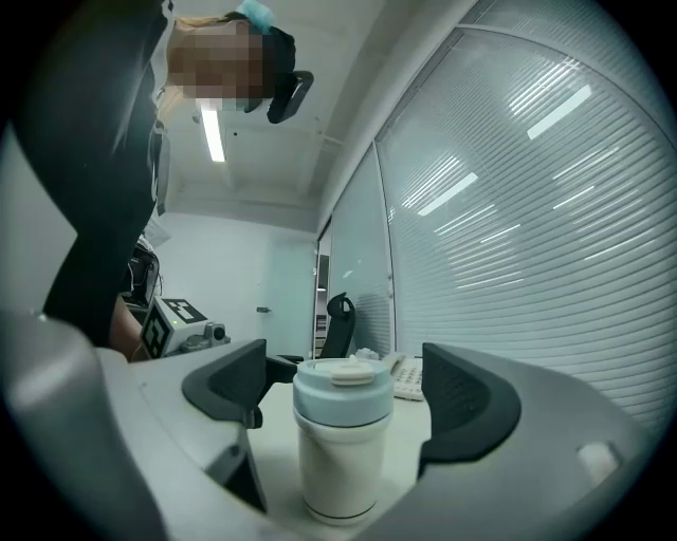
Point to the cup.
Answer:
(336, 465)

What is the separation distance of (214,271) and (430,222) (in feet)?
9.399

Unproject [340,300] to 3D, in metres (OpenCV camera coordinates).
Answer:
(-0.001, 0.207, 1.007)

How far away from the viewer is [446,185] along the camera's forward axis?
1.695ft

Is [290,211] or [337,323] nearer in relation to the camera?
[337,323]

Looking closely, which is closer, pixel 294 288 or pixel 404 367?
pixel 404 367

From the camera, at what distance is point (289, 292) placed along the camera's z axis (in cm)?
247.2

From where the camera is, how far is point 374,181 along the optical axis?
1081 millimetres

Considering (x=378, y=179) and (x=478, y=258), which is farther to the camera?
(x=378, y=179)

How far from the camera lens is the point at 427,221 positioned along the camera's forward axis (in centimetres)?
61.3

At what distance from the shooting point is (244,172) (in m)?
2.464

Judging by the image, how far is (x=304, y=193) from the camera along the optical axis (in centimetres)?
297.4

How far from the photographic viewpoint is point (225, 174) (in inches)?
84.78

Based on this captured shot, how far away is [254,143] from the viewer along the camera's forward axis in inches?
76.17

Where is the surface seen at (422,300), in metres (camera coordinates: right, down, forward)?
(0.335, 0.131, 0.599)

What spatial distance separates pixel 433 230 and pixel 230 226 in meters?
3.001

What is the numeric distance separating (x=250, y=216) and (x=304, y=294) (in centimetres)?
172.4

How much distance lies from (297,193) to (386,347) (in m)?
3.137
